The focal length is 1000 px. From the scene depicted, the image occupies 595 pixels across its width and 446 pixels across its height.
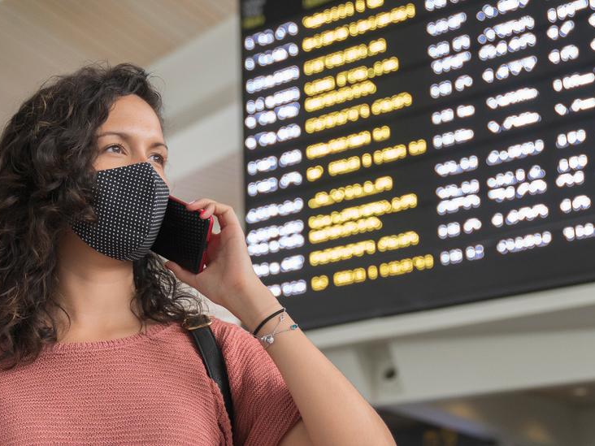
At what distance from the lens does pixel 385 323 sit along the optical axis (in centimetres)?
400

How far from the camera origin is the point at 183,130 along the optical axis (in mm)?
7138

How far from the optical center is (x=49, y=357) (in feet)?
5.71

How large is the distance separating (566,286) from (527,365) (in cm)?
74

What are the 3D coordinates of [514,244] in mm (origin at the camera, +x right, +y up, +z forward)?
(784, -76, 3602)

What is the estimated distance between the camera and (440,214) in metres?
3.82

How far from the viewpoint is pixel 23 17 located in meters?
5.65

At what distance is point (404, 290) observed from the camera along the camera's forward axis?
12.7ft

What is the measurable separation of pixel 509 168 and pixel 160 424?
2.33 metres

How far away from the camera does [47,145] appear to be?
1.79m

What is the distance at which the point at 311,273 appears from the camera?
4.11m

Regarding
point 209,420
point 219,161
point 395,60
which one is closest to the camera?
point 209,420

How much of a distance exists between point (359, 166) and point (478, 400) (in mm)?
4771

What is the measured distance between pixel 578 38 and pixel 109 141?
2.35 m

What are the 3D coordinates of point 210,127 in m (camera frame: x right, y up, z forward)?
(-0.64, 0.70, 7.32)

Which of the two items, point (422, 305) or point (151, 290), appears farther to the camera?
point (422, 305)

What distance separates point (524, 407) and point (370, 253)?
216 inches

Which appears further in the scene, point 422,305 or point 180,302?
point 422,305

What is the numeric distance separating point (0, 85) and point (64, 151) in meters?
4.79

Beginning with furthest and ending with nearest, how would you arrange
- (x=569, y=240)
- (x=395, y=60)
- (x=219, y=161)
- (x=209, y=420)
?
(x=219, y=161), (x=395, y=60), (x=569, y=240), (x=209, y=420)

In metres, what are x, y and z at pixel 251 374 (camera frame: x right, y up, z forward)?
(-0.08, -0.27, 1.77)

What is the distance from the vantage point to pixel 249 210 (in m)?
4.42

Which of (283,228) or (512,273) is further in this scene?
(283,228)
